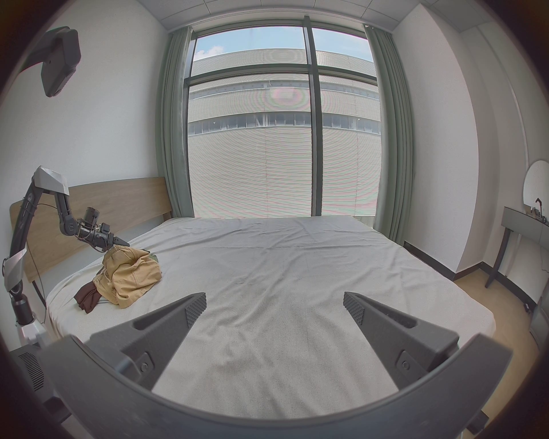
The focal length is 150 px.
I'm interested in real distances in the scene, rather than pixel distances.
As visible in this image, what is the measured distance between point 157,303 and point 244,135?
156.0 centimetres

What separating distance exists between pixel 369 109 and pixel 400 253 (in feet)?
5.037

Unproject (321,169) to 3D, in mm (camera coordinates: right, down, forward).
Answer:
(465, -493, 1379)

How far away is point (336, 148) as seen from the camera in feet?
4.422

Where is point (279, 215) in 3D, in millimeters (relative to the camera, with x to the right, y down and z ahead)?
(54, -48, 1618)

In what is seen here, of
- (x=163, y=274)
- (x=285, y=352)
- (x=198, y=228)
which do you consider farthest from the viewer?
(x=198, y=228)

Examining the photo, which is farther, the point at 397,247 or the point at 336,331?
the point at 397,247

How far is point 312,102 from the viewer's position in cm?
126.1

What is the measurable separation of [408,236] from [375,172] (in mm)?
817

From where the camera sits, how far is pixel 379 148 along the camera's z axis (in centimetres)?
130.6

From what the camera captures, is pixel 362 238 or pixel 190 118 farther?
pixel 190 118

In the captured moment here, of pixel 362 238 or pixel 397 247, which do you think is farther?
pixel 362 238

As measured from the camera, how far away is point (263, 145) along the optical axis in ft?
4.723

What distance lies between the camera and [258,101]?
4.328 ft

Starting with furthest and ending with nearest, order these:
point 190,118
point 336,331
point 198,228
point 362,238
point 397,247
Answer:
point 190,118 → point 198,228 → point 362,238 → point 397,247 → point 336,331

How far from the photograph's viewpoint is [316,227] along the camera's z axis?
1.140 m

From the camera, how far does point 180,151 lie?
128.4 centimetres

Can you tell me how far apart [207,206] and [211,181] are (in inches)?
11.45

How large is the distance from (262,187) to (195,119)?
3.684 feet

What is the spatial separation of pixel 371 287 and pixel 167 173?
1892mm

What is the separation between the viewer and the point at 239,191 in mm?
1547

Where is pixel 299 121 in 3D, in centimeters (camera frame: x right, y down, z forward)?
(26.4, -104.1, 137.9)

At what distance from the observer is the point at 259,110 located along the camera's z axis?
134.5 centimetres
